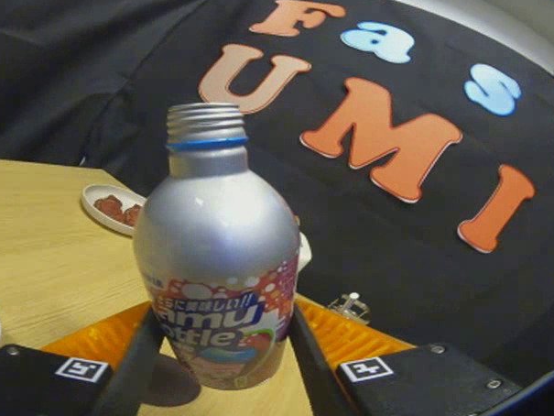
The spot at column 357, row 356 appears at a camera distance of 93 mm.
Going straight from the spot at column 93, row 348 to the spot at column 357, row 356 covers 98 mm.
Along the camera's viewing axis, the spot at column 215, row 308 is 99 mm out.
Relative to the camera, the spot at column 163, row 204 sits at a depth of 96 mm.
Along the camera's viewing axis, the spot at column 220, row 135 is 95 mm out.
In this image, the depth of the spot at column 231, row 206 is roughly 96 mm.
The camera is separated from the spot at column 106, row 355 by 80 mm.
